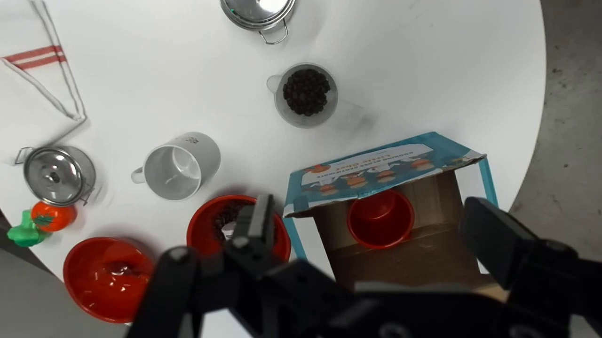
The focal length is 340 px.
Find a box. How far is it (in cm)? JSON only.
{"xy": [372, 176], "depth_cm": 43.7}
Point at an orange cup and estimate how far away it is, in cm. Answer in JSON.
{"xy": [381, 220], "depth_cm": 56.6}
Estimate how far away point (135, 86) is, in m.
0.548
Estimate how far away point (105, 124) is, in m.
0.570
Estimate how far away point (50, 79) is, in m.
0.552
